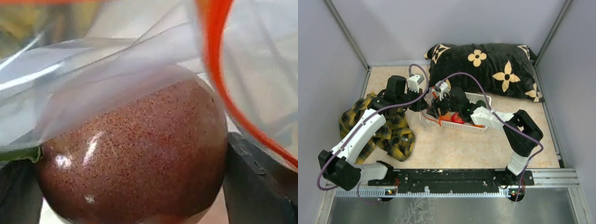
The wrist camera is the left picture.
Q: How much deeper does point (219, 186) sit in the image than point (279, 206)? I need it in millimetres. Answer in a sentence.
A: Subtracting the depth of point (279, 206) from that of point (219, 186) gives 39 mm.
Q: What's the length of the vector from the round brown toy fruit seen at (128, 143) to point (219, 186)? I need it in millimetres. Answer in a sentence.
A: The round brown toy fruit seen at (128, 143) and point (219, 186) are 36 mm apart.
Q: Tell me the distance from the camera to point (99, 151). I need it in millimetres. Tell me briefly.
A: The range from the camera to point (99, 151) is 108 mm.
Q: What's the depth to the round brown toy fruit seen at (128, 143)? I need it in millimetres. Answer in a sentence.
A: The round brown toy fruit seen at (128, 143) has a depth from the camera of 109 mm.
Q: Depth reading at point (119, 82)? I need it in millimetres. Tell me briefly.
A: Along the camera's viewing axis, point (119, 82) is 117 mm out.
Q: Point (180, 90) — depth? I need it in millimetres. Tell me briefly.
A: Point (180, 90) is at a depth of 119 mm.
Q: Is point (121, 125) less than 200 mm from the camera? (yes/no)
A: yes
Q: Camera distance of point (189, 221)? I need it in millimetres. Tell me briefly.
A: The depth of point (189, 221) is 120 mm.
